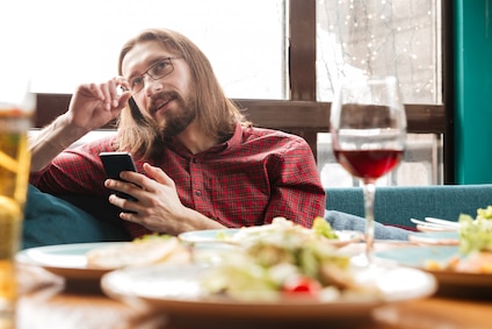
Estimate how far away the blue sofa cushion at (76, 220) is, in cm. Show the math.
Edges: (22, 242), (127, 234)
Physical size ≈ 29.6 cm
Apparent size = √((127 − 22)² + (242 − 234)²) = 105 px
Focal length ≈ 770 px
Depth = focal length × physical size ÷ apparent size = 770 × 29.6 ÷ 105 = 217.1 cm
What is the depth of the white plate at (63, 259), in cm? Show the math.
Edges: (19, 258), (121, 243)
Physical size ≈ 12.2 cm
Apparent size = √((121 − 19)² + (258 − 243)²) = 103 px
Depth = focal length × physical size ÷ apparent size = 770 × 12.2 ÷ 103 = 91.2 cm
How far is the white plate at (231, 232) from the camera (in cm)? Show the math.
Edges: (178, 236), (364, 238)
Physical size ≈ 27.8 cm
Apparent size = √((364 − 178)² + (238 − 236)²) = 186 px
Depth = focal length × physical size ÷ apparent size = 770 × 27.8 ÷ 186 = 115.1 cm
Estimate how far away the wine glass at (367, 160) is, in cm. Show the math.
Edges: (367, 77), (367, 264)
Physical size ≈ 22.5 cm
Apparent size = 264 − 77 = 187 px
Depth = focal length × physical size ÷ apparent size = 770 × 22.5 ÷ 187 = 92.6 cm
